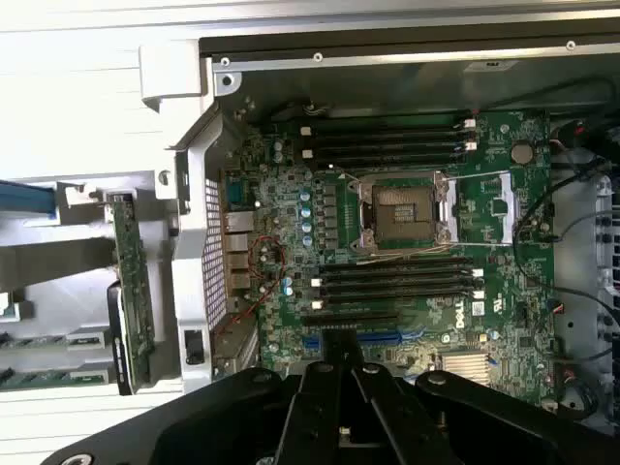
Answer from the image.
the square chip at (403, 208) measured width (meters):
0.055
camera depth of the square chip at (403, 208) (meters):
0.357
